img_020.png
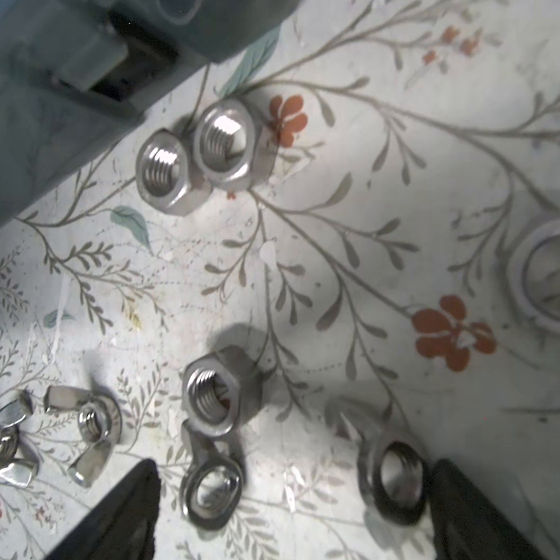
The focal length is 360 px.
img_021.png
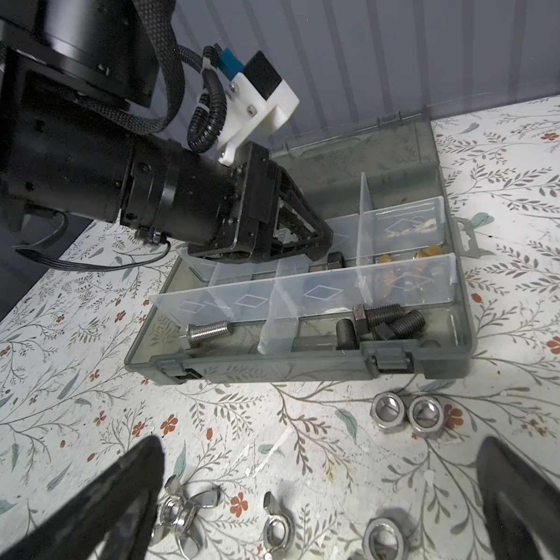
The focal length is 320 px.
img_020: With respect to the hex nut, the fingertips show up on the right side of the frame.
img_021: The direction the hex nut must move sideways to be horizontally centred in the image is left.
